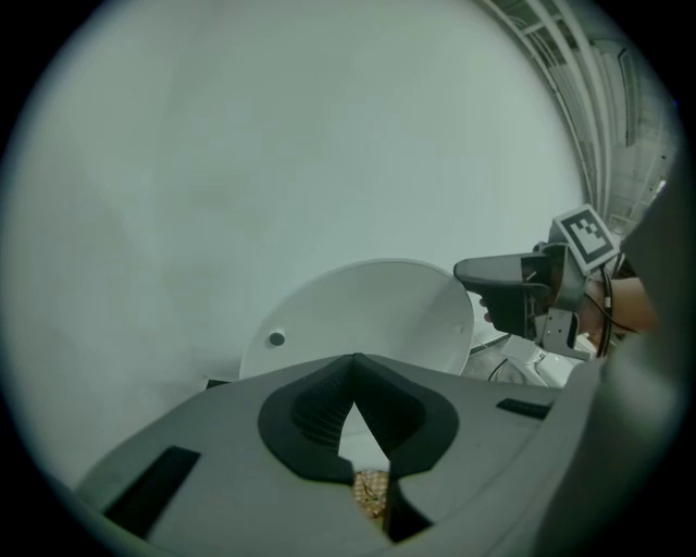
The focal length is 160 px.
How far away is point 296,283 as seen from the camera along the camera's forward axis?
463mm

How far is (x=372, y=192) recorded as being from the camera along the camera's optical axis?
40.4 centimetres

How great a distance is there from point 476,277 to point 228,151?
0.541 meters

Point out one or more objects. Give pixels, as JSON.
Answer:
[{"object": "toilet lid", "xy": [369, 316]}]

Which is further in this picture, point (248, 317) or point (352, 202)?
point (248, 317)

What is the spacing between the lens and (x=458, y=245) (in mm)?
539

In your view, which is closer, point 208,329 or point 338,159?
point 338,159

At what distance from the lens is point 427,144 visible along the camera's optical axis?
1.217ft

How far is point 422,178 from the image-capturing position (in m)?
0.414

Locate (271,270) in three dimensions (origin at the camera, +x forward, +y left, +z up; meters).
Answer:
(0.431, 0.212, 0.025)

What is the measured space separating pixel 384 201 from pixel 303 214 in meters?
0.221

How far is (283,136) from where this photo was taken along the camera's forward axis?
0.984 feet

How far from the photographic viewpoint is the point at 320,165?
1.150 feet

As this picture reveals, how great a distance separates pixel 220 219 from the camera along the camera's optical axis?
0.342m

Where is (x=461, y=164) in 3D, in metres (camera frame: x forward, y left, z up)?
(0.414, -0.382, 0.384)

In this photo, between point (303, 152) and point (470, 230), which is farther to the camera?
point (470, 230)

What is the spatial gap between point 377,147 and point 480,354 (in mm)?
1530

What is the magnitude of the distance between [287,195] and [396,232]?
318 mm
